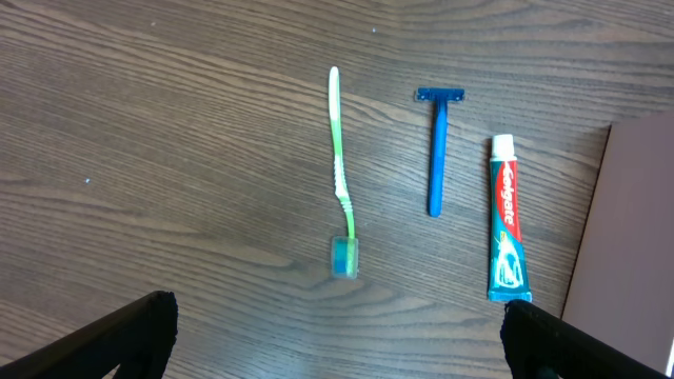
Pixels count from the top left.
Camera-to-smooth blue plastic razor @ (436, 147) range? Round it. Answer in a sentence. The z-distance from the camera to the smooth blue plastic razor @ (436, 147) is 30 cm.
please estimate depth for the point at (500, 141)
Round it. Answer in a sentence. The estimated depth of the point at (500, 141) from the camera is 29 cm.
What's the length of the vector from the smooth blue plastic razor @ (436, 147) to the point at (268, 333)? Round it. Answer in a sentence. The vector from the smooth blue plastic razor @ (436, 147) to the point at (268, 333) has a length of 23 cm.
